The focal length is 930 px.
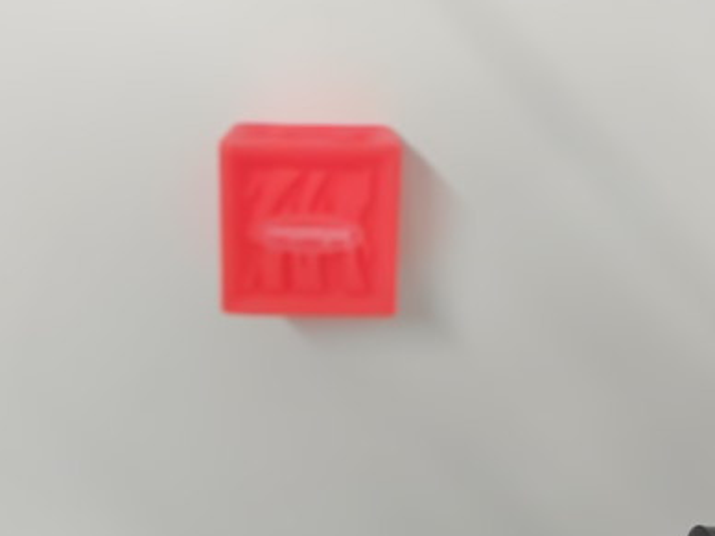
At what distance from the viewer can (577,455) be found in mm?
351

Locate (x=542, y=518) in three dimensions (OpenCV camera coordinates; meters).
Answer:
(0.071, 0.096, 0.357)

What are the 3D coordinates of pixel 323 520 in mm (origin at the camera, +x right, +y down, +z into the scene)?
(-13, 97, 354)

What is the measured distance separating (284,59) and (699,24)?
0.450 ft

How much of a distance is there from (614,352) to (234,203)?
0.154 metres

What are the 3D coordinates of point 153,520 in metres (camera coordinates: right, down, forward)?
(-0.078, 0.096, 0.351)

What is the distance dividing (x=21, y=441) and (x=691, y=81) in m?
0.269

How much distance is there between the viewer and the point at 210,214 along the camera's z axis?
0.324 metres

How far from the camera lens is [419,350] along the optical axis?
0.339 metres

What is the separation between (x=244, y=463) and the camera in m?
0.347

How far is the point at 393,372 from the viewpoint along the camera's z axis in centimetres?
34.1

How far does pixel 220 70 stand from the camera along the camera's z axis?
312 millimetres

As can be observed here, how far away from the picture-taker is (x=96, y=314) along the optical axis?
331 millimetres

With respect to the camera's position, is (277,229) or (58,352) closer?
(277,229)

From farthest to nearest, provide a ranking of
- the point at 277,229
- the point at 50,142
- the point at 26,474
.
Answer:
the point at 26,474 → the point at 50,142 → the point at 277,229

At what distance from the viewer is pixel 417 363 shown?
340 mm

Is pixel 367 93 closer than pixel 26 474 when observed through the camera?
Yes

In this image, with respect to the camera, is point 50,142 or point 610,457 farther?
point 610,457

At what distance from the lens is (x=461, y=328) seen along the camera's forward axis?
0.338 m

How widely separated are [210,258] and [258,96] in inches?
2.31

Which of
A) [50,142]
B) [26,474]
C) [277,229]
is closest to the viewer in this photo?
[277,229]

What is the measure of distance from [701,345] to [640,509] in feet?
0.223

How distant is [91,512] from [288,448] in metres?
0.079
